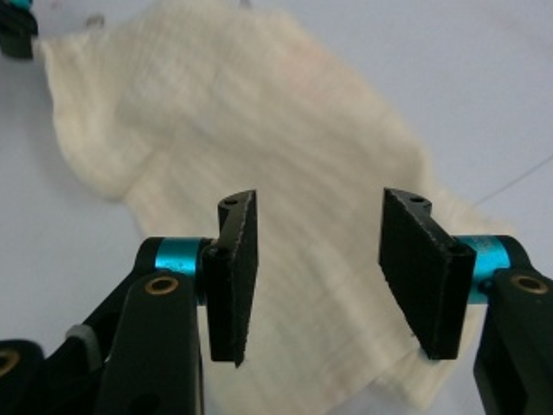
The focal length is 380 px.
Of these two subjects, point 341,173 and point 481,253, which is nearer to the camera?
point 481,253

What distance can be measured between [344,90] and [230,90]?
78 mm

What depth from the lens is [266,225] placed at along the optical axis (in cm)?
20.3

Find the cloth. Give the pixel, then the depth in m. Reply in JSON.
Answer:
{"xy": [261, 130], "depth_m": 0.239}

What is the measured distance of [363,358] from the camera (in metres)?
0.165

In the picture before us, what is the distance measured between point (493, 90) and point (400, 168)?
9.3 cm

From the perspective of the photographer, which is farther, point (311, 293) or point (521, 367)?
point (311, 293)

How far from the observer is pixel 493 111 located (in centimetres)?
23.4

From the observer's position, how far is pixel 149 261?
77 mm

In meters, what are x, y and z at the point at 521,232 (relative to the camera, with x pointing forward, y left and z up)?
(0.191, -0.126, -0.013)

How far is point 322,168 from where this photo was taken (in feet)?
0.724

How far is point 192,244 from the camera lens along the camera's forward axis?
3.17 inches

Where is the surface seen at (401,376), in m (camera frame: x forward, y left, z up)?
(0.160, -0.054, -0.073)

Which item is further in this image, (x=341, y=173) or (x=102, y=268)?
(x=341, y=173)

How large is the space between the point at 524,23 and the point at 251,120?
0.221 m

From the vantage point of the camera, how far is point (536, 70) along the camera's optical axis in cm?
25.1

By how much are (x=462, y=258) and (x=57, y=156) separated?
0.246 metres

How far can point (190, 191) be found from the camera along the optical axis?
219mm
